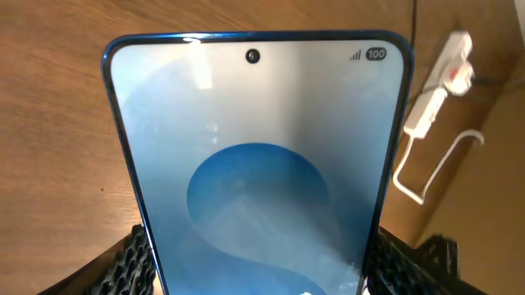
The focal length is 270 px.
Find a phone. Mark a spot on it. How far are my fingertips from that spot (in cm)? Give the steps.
Where the fingertips would meet: at (260, 242), depth ≈ 9.5 cm
Phone: at (257, 113), depth ≈ 7.1 cm
Ahead = object depth − fingertip depth = 7.1 − 9.5 = -2.4 cm
Right of the fingertips ≈ 0.0 cm
Down from the fingertips ≈ -4.3 cm
Distance = √(ahead² + right² + down²) = √((-2.4)² + 0.0² + (-4.3)²) = 4.9 cm
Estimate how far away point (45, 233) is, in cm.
24.3
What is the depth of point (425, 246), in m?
0.351
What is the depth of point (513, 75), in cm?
78.5
